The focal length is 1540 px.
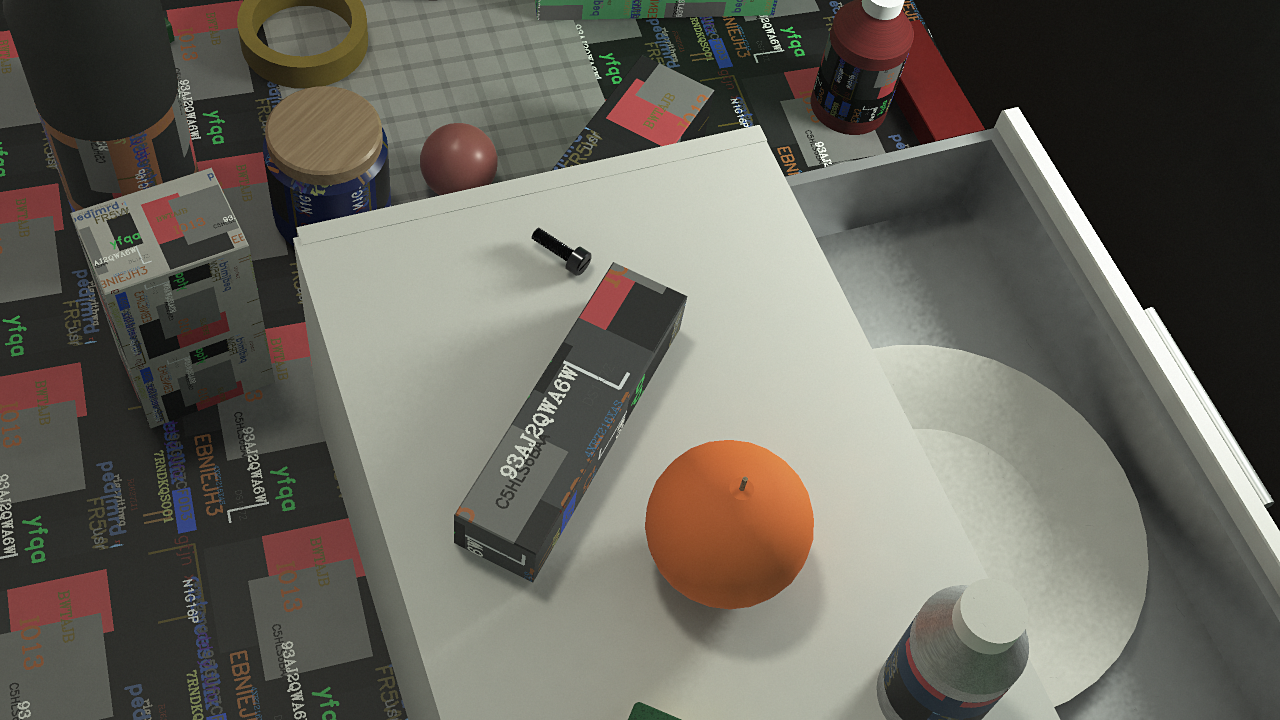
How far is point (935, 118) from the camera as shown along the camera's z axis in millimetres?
1208

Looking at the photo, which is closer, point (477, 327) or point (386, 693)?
point (477, 327)

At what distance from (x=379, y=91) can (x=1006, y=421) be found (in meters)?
0.551

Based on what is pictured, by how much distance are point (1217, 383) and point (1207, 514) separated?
1.246ft

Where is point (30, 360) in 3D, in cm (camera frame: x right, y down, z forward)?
(-41.2, 0.0, 103.8)

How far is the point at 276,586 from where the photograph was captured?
97.2cm

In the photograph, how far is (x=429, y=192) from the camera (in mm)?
1145

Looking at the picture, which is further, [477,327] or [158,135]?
[158,135]

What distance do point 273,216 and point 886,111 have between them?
1.581ft

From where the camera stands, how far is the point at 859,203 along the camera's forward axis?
1.000m

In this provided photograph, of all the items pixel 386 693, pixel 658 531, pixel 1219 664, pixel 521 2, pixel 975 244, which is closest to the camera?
pixel 658 531

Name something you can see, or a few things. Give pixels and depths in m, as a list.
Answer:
- block (932, 94): 1.221 m
- box (569, 423): 0.775 m

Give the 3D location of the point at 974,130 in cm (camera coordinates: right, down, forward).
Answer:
(26.2, -18.0, 120.6)

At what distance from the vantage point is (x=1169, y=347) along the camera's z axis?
3.100ft

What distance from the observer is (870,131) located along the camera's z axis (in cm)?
122.3

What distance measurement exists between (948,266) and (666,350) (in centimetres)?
26.5

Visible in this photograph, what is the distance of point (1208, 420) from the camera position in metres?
0.876

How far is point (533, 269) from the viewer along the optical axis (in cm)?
86.4
